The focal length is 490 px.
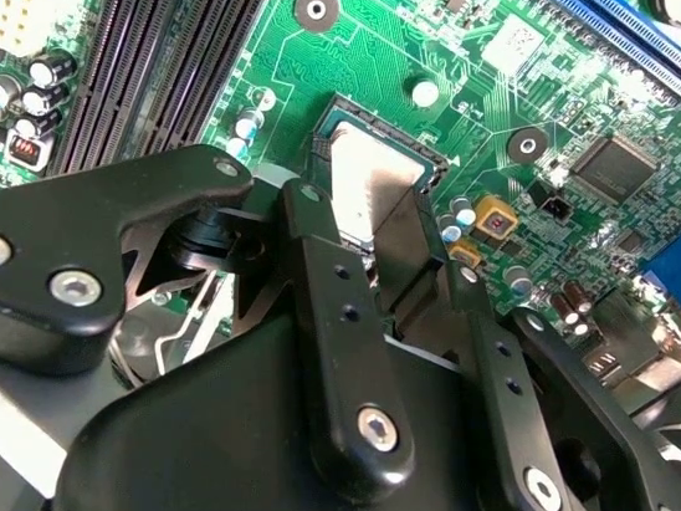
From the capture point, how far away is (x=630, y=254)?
17.3 centimetres

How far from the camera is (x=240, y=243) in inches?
4.37

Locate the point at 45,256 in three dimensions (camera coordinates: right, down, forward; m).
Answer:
(-0.042, 0.000, 0.068)

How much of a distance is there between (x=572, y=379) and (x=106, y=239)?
0.317ft

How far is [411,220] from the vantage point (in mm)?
140

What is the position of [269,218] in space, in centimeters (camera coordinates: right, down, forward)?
(-1.6, -0.9, 11.1)

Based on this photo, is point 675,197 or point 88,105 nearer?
point 88,105

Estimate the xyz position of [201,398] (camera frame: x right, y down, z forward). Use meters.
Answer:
(-0.019, 0.019, 0.067)

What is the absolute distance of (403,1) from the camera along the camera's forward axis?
127mm

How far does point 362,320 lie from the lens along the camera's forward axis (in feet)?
0.277

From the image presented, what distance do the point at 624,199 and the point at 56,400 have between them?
16.4 centimetres

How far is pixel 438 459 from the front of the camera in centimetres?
7.6

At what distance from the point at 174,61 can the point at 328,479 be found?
0.115 m

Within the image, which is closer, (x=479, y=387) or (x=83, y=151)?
(x=479, y=387)

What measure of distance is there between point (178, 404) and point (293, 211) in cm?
5.1

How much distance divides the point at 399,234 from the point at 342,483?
0.090 meters

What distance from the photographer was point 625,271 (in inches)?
6.98

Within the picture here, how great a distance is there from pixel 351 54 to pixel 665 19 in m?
0.081

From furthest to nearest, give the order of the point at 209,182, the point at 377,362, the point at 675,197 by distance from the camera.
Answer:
1. the point at 675,197
2. the point at 209,182
3. the point at 377,362

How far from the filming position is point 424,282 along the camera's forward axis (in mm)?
126

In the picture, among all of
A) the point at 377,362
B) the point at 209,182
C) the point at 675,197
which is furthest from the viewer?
the point at 675,197

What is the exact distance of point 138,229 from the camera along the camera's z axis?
0.086m

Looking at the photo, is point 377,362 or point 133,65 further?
point 133,65
